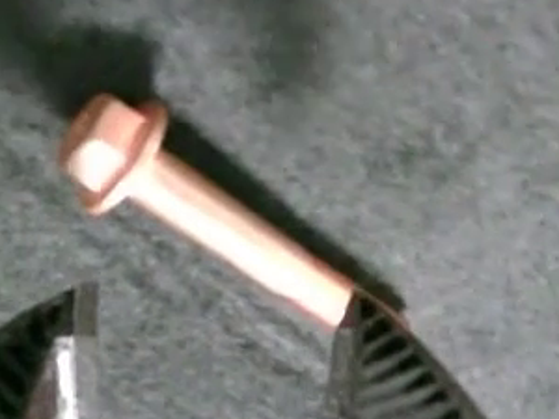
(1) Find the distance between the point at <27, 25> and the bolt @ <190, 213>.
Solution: approximately 1.7 in
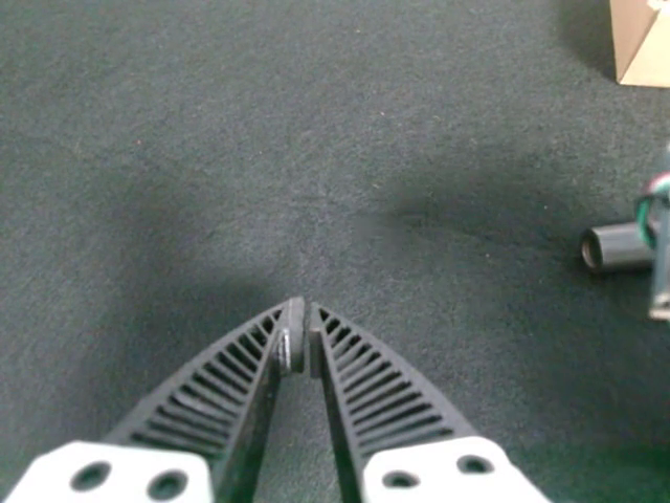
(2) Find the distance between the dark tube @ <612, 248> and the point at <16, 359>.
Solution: approximately 9.4 in
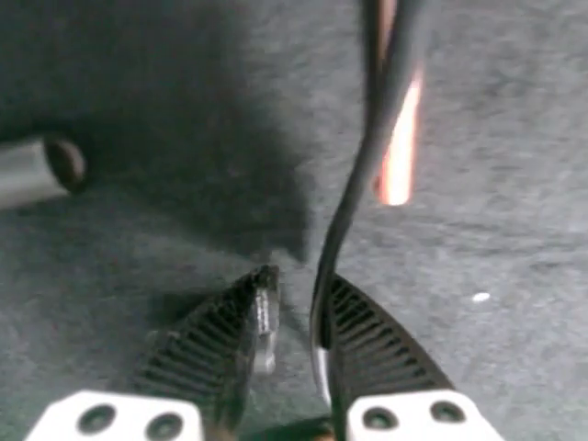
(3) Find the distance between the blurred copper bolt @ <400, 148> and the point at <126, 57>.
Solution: approximately 3.1 in
